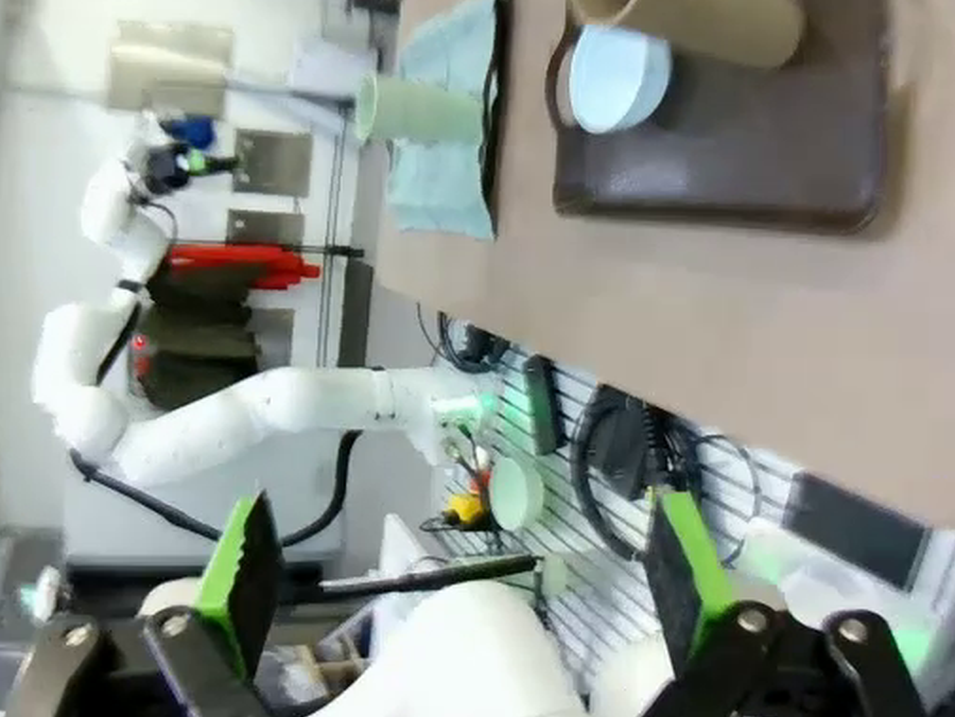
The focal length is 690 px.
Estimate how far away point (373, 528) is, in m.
4.078
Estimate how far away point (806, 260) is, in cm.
44.4
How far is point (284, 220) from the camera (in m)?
4.493
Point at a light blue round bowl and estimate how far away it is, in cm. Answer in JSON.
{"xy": [619, 65], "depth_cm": 55.6}
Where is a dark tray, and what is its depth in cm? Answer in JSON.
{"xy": [744, 146], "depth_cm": 49.3}
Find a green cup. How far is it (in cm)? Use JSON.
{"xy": [396, 108], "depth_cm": 84.9}
